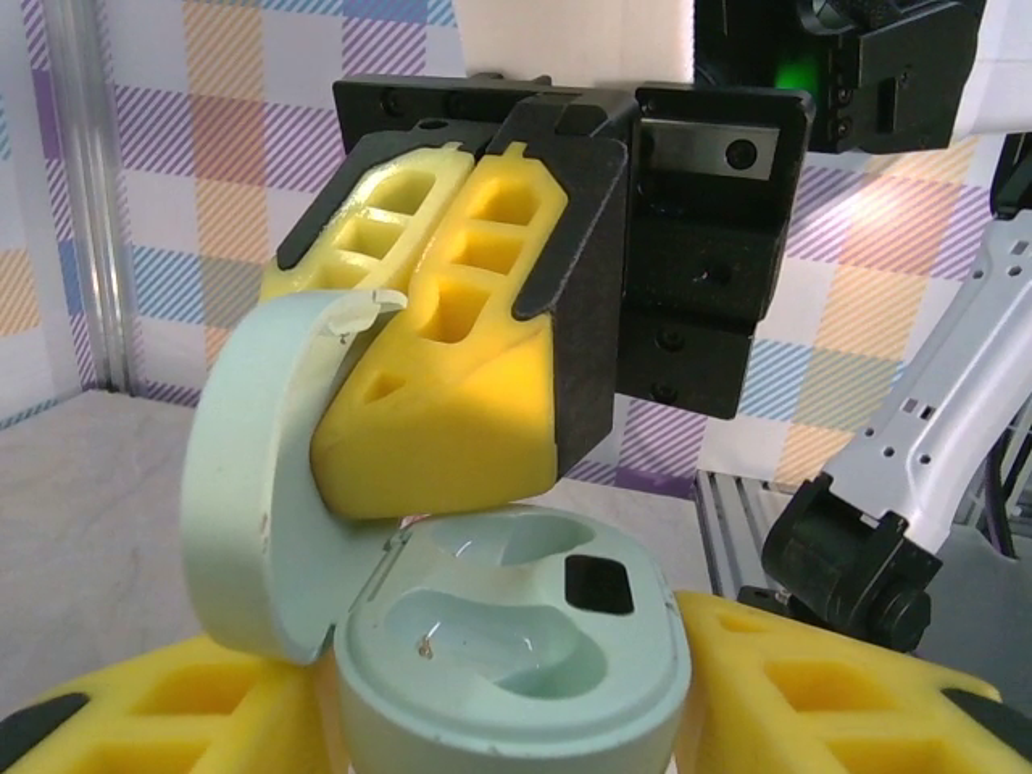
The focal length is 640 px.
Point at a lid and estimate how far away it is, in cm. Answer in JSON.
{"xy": [260, 520], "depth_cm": 6.0}
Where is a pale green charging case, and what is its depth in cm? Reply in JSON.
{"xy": [507, 640], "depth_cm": 6.6}
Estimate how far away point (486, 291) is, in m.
0.091
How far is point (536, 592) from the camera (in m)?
0.070
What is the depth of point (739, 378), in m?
0.138
